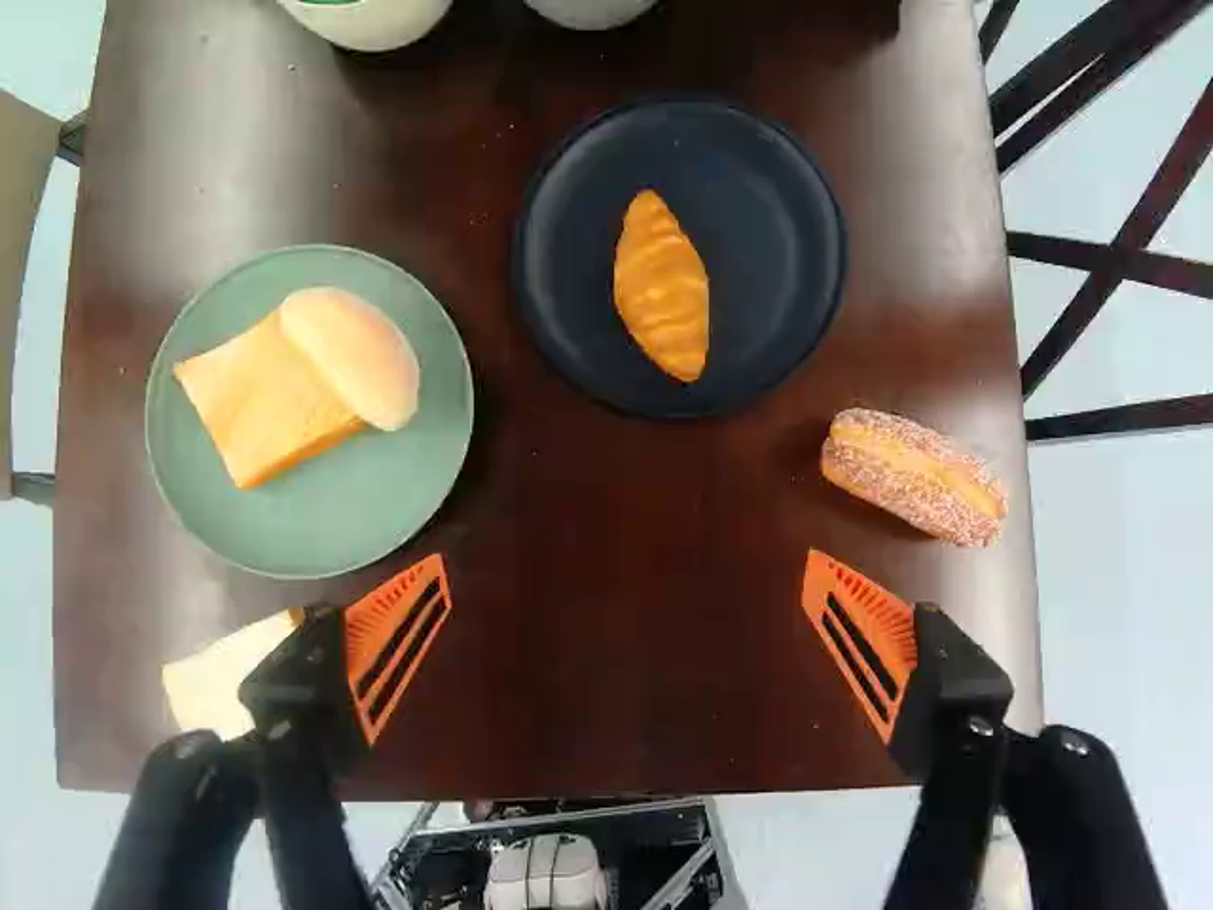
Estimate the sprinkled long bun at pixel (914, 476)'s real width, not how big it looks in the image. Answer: 6.2 cm
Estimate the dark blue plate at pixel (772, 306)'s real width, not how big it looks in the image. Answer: 26.0 cm
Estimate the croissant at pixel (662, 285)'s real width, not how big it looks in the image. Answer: 6.9 cm
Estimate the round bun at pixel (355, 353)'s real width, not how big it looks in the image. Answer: 6.1 cm
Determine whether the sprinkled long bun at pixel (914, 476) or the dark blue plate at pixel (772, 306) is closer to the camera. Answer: the sprinkled long bun
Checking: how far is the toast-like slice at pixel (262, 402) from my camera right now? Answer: 34.2 cm
